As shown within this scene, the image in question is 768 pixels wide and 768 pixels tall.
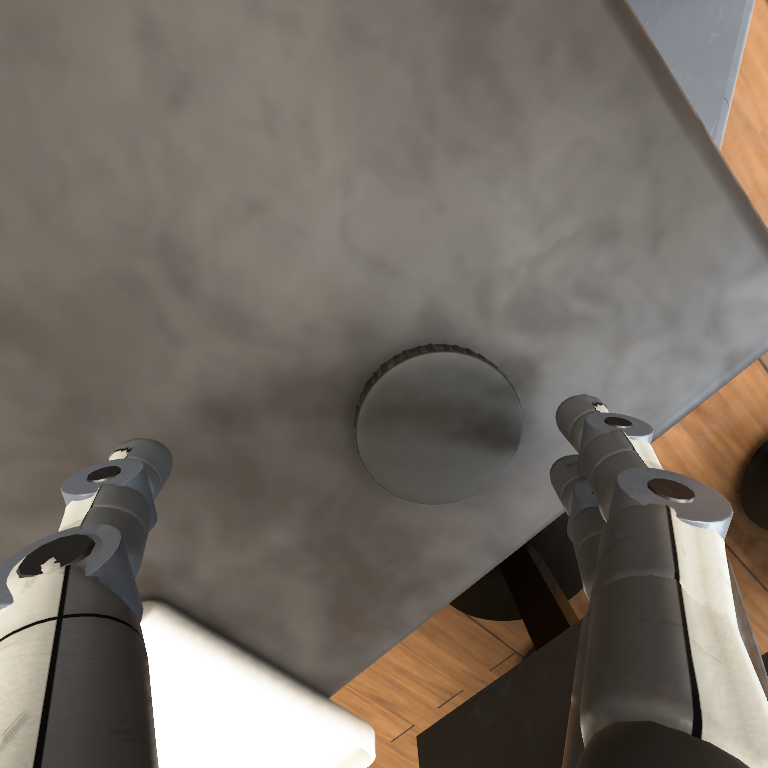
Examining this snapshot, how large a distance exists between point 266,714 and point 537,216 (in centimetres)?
29.0

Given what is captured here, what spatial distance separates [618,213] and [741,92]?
1130 mm

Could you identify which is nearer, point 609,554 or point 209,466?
point 609,554

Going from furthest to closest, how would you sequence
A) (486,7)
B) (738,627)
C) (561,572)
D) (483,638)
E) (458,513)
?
(483,638), (561,572), (458,513), (486,7), (738,627)

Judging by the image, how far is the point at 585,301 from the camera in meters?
0.143

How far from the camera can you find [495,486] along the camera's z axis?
168 millimetres

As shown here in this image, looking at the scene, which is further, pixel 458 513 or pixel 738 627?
pixel 458 513

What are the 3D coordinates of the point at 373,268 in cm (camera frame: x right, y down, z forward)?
(-0.4, -4.4, 13.6)

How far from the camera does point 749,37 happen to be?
766 mm

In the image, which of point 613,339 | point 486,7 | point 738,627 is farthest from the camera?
point 613,339

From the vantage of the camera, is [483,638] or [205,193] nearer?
[205,193]

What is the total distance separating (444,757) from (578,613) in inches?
34.33

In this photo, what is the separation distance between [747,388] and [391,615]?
1.323 metres

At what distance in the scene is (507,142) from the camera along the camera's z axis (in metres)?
0.125

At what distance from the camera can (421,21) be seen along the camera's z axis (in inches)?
4.49

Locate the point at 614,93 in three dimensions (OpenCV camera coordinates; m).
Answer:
(0.078, -0.099, 0.122)

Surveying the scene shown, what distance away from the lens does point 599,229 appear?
5.32 inches

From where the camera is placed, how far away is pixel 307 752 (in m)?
0.217

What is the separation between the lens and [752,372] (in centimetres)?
100.3

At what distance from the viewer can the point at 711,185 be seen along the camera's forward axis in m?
0.132

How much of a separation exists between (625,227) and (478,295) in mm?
59

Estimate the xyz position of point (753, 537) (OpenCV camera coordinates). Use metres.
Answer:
(1.218, 0.506, 1.183)

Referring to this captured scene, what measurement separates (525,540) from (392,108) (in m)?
0.194
